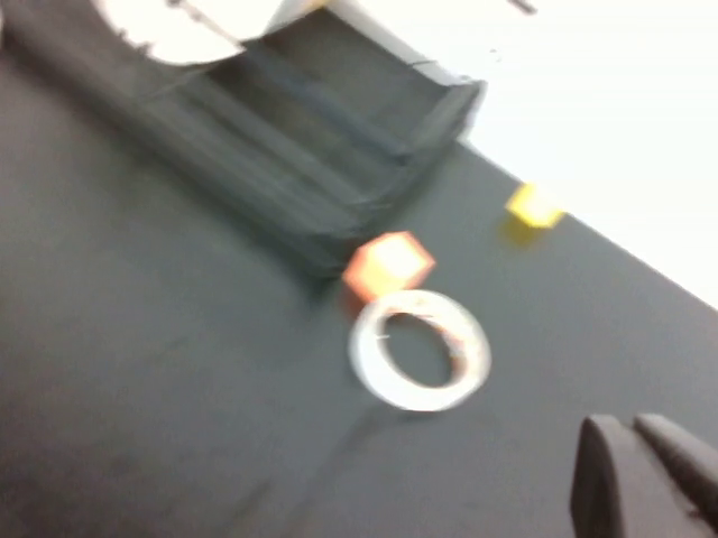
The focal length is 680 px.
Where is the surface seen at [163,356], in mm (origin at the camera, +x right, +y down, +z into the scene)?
(-125, 47, 441)

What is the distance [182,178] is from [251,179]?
0.054 m

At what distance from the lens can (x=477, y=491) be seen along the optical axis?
470 mm

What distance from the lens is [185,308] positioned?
1.536 feet

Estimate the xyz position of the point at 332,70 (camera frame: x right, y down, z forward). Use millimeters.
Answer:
(-24, -211, 674)

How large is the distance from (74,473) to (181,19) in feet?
1.273

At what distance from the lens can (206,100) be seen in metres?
0.572

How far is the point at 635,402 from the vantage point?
57.7 centimetres

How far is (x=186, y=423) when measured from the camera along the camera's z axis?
1.384ft

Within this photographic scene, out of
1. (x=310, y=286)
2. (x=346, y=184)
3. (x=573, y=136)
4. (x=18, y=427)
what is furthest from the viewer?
(x=573, y=136)

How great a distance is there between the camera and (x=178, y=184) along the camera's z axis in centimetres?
52.8

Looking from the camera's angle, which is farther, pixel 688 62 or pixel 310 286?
pixel 688 62

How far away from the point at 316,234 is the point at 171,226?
0.352ft

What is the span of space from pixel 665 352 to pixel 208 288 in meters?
0.419

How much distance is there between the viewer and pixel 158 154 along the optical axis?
1.754 ft

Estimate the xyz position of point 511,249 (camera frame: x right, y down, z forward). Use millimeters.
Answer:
(143, -32, 633)

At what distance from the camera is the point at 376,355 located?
48.6cm

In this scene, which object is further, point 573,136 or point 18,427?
point 573,136

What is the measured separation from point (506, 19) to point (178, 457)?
0.493 m

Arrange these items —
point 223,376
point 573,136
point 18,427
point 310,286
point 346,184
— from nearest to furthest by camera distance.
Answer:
point 18,427, point 223,376, point 310,286, point 346,184, point 573,136

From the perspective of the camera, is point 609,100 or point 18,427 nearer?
point 18,427

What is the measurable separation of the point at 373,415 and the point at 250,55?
35.0 cm

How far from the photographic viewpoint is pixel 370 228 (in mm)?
552
